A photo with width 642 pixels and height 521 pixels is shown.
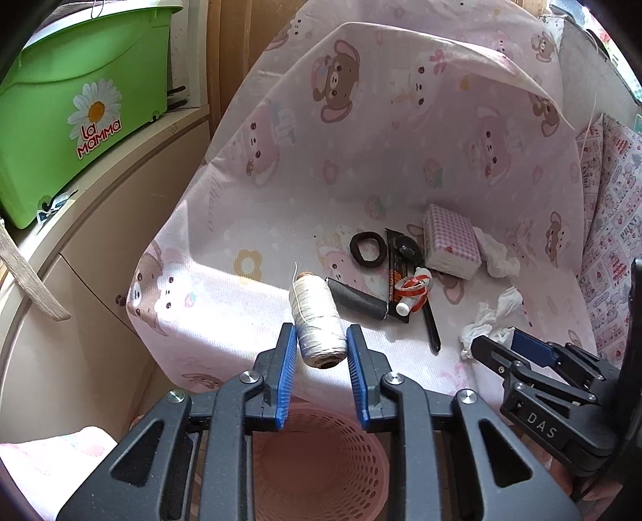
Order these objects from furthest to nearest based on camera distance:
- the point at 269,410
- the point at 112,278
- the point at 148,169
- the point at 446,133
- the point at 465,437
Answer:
1. the point at 148,169
2. the point at 112,278
3. the point at 446,133
4. the point at 269,410
5. the point at 465,437

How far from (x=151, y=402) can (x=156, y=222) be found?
42.8 centimetres

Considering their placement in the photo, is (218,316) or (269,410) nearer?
(269,410)

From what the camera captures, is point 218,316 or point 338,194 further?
point 338,194

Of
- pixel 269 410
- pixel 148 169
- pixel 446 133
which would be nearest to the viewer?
pixel 269 410

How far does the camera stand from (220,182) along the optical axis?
0.692 feet

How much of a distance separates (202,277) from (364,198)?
183 mm

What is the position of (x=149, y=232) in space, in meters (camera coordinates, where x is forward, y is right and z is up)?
(0.393, -0.329, 0.069)

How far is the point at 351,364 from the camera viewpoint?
99mm

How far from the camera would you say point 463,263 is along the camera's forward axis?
0.654 ft

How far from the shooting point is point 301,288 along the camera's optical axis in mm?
133

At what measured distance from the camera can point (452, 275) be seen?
21.7 centimetres

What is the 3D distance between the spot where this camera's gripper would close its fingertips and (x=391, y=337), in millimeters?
69

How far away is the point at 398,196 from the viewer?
0.855ft

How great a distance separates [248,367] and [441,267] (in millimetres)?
184

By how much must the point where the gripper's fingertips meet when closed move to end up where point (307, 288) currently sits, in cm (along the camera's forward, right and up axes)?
(0.1, -0.6, 2.4)

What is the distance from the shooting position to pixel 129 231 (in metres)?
0.334

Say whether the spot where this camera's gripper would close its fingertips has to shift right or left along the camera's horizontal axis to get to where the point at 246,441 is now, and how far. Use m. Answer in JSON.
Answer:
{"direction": "left", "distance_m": 0.021}

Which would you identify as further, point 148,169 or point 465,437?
point 148,169

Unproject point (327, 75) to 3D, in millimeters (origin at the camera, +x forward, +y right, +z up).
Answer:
(200, 8, 200)

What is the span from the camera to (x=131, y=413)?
37.5cm

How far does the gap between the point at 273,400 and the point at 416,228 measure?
235mm

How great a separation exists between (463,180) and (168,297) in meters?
0.312

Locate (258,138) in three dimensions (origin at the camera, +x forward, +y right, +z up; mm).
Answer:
(213, -60, 127)

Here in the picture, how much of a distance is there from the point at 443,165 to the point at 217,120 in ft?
2.115

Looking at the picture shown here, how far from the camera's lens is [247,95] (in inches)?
9.90

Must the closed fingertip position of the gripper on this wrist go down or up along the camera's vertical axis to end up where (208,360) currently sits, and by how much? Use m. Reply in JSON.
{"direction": "down", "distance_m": 0.040}
